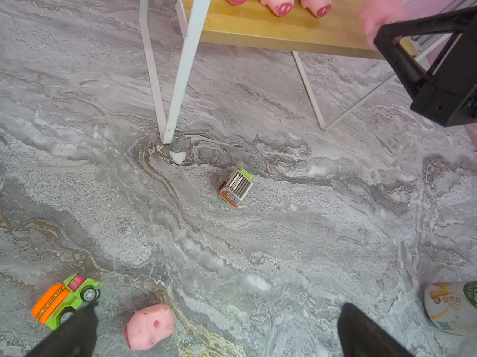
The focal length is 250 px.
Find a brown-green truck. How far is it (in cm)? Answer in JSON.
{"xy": [235, 187], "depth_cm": 29.9}
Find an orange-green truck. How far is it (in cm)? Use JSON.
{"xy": [67, 301], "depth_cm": 21.6}
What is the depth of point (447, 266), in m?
0.425
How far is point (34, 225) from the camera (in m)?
0.249
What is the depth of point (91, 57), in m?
0.337
